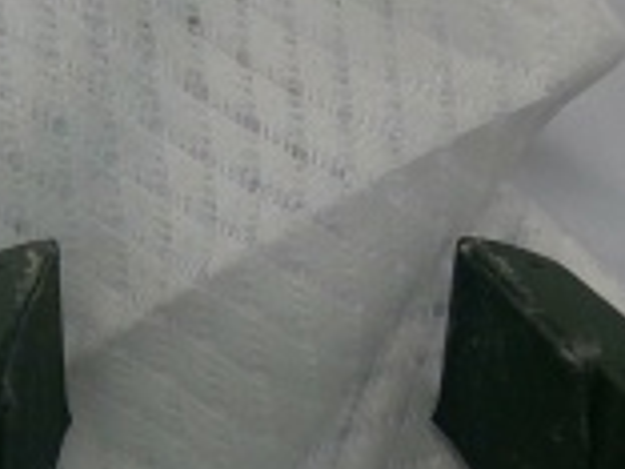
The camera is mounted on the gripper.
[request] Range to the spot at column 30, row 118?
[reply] about 128 millimeters
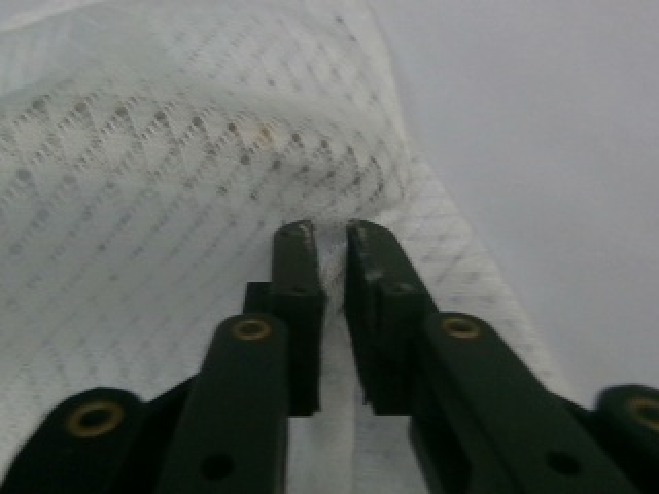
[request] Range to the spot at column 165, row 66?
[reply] about 131 millimeters
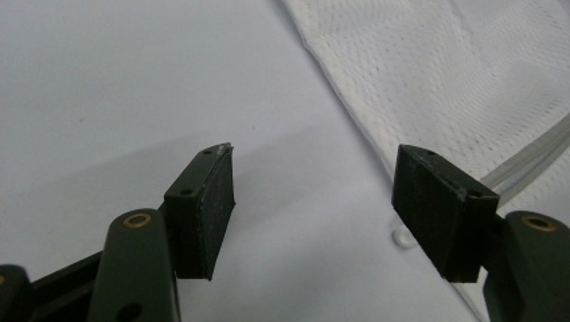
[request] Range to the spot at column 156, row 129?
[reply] about 125 millimeters
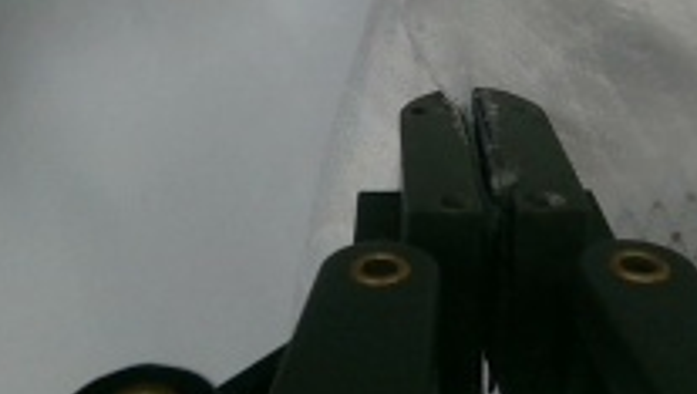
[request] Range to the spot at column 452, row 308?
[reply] about 82 millimeters
